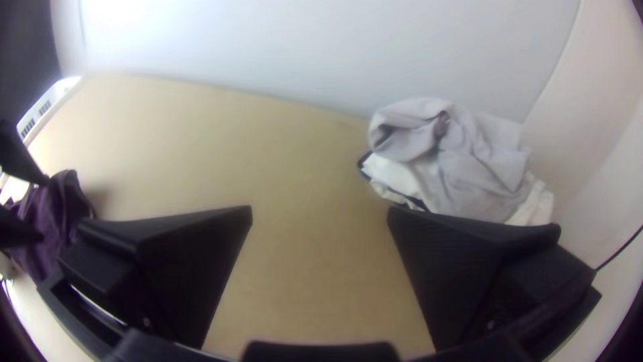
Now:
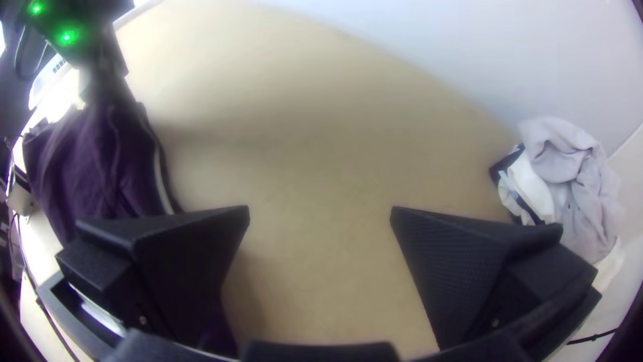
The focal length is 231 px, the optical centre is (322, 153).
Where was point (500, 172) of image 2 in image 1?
[363, 169]
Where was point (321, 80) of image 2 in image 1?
[196, 135]
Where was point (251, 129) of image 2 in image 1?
[148, 185]
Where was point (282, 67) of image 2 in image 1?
[168, 132]
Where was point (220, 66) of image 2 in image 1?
[126, 140]
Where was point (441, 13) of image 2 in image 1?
[301, 44]
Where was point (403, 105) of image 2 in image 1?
[265, 138]
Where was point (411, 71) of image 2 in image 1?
[278, 106]
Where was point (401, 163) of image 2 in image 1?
[260, 187]
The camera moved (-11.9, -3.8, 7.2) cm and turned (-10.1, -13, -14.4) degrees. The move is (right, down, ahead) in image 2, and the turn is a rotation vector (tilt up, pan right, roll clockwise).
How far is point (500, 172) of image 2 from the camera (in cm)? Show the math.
Match in image 1: (363, 169)
Lens distortion: too large to triangulate
Estimated depth ≈ 26.3 cm
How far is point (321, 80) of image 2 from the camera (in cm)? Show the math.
Match in image 1: (196, 135)
Lens distortion: too large to triangulate
Estimated depth ≈ 34.1 cm
